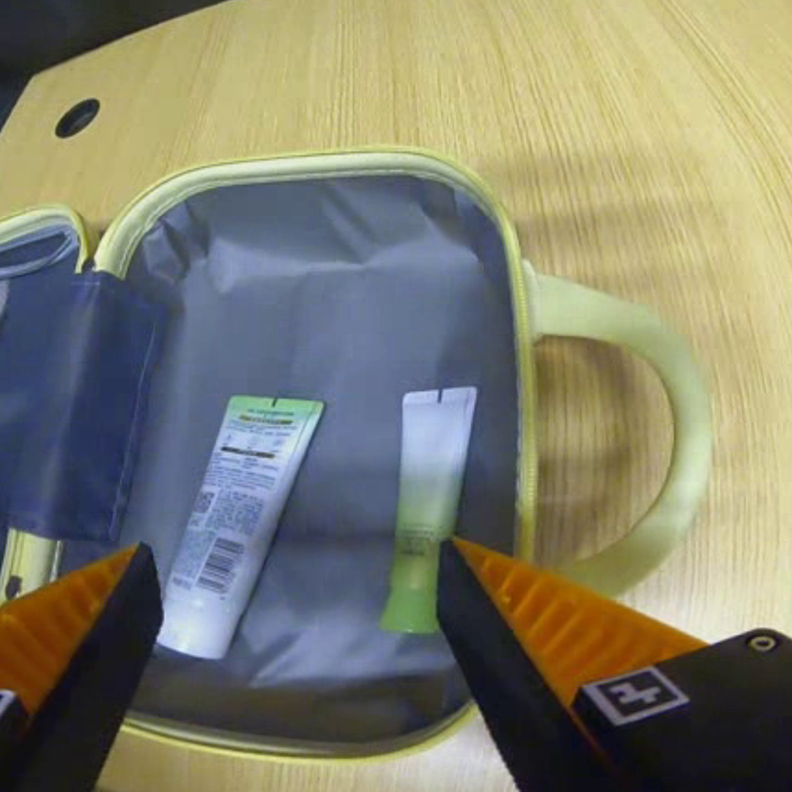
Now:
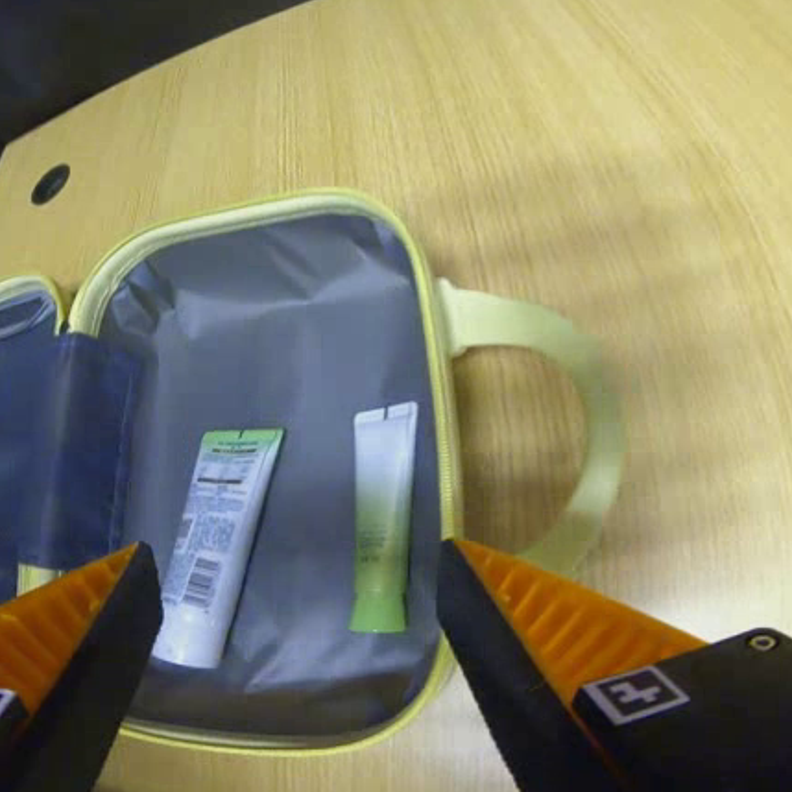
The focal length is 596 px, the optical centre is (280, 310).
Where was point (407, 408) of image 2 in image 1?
[464, 393]
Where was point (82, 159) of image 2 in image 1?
[114, 95]
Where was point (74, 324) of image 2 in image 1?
[100, 263]
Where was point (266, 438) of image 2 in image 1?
[304, 410]
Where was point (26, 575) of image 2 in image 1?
[20, 541]
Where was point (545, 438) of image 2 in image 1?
[601, 435]
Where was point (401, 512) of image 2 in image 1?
[449, 505]
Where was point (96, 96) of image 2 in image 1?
[137, 35]
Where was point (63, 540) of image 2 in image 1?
[65, 504]
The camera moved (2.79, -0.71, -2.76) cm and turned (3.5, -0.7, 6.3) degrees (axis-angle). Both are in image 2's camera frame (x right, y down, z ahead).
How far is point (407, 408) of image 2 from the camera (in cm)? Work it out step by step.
Match in image 1: (464, 393)
Lens distortion: too large to triangulate
Depth by eye: about 27.5 cm
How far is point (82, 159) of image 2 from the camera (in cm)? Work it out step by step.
Match in image 1: (114, 95)
Lens distortion: too large to triangulate
Depth by eye: about 56.6 cm
